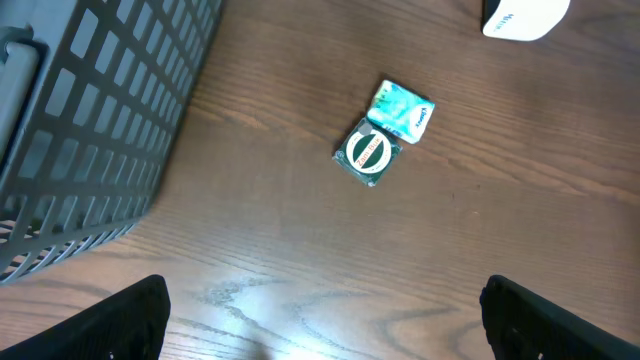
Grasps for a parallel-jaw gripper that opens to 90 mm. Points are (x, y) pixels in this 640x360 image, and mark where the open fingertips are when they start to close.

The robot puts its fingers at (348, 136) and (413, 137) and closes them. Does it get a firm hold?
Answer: No

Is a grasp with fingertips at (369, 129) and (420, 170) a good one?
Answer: No

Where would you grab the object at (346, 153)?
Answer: [[352, 117], [405, 154]]

